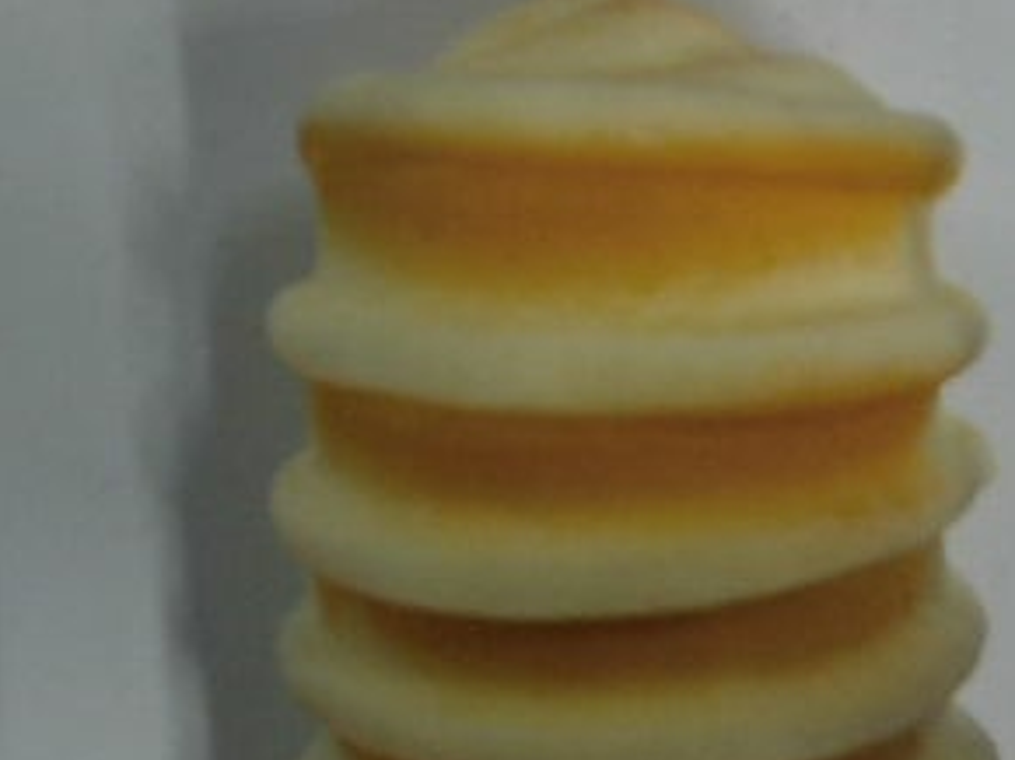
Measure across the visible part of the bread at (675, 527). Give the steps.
Real size ≈ 5.8 cm
Opposite edges: (286, 537), (957, 521)
Size in the image = √((957 - 286)² + (537 - 521)²) = 671 px
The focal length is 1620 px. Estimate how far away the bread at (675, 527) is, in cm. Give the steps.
Distance from the camera = focal length × real size / size in the image = 1620 × 5.8 / 671 = 14.0 cm
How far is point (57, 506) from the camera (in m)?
0.171
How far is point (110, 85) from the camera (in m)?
0.160
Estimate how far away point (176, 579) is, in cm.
17.4
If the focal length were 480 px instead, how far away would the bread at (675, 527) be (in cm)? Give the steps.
Distance from the camera = focal length × real size / size in the image = 480 × 5.8 / 671 = 4.1 cm
